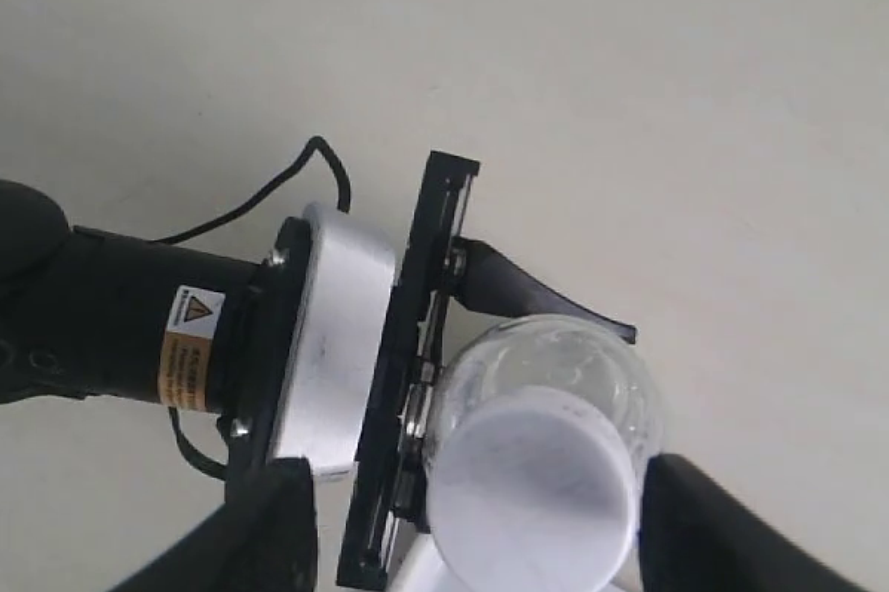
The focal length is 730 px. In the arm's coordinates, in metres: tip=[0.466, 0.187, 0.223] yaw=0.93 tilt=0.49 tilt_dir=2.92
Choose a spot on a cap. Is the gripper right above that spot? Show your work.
Cap: pixel (532, 499)
Spot straight below the gripper: (488, 504)
Gap right in the picture ≈ 0.007 m
Gap up in the picture ≈ 0.000 m
Picture right, in the arm's axes = (cos(yaw), sin(yaw)) = (cos(0.93), sin(0.93)) = (0.598, 0.802)
Picture up, in the arm's axes = (-sin(yaw), cos(yaw)) = (-0.802, 0.598)
Move = gap right × picture right + gap up × picture up = 0.007 × (0.598, 0.802) + 0.000 × (-0.802, 0.598) = (0.004, 0.006) m
Goal = tip + move = (0.466, 0.187) + (0.004, 0.006) = (0.470, 0.193) m
Length of the move = √(0.004² + 0.006²) = 0.007 m
Lined up (within 0.02 m)? 0.007 < 0.02, so yes
